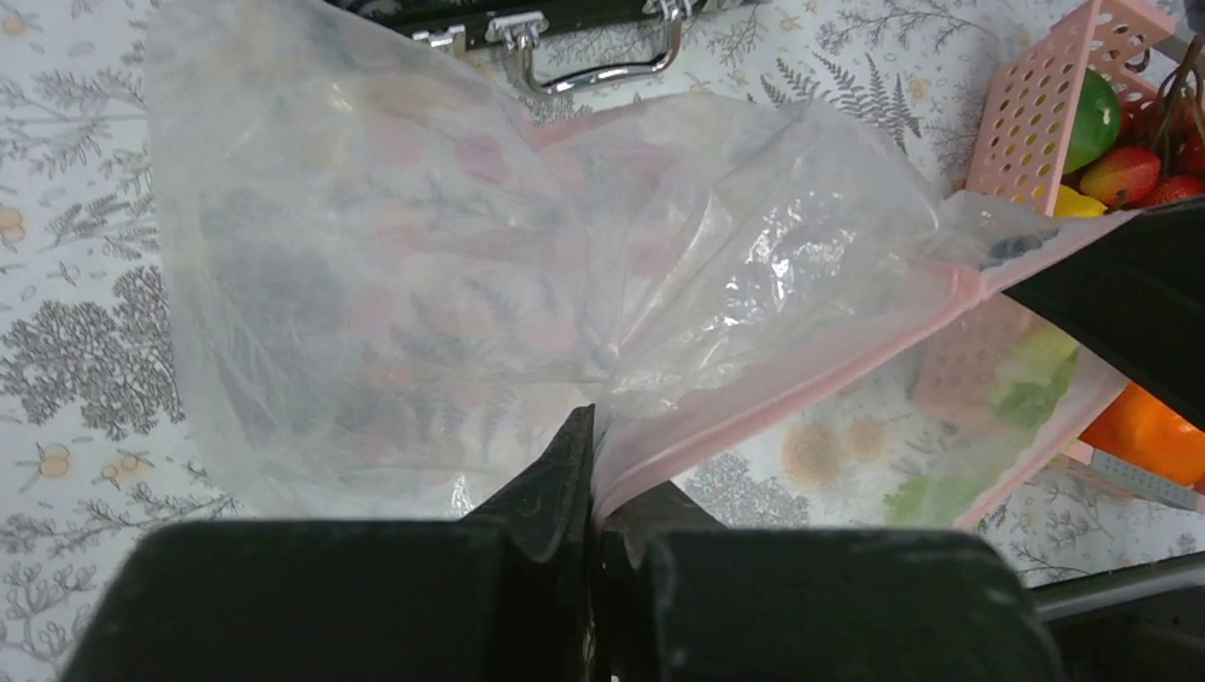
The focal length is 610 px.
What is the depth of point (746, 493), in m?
0.369
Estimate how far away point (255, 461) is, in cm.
30.5
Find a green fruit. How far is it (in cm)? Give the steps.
Pixel: (1097, 112)
Endpoints: (1088, 163), (1106, 81)
Apparent span = √((1106 − 1088)² + (163 − 81)²) = 84 px
Actual span ≈ 5.5 cm
Distance = focal length × actual span ÷ apparent span = 610 × 5.5 ÷ 84 = 39.9 cm
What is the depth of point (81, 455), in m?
0.287
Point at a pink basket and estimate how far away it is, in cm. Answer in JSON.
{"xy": [1026, 149], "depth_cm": 38.2}
